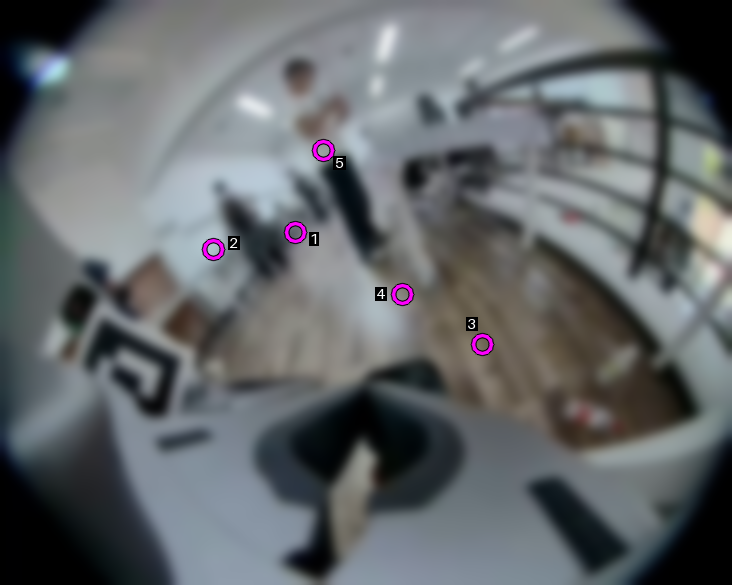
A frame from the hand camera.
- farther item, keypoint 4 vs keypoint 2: Keypoint 2.
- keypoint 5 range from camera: 1003 mm.
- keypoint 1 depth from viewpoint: 4569 mm.
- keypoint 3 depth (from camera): 609 mm.
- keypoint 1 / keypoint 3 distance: 5114 mm.
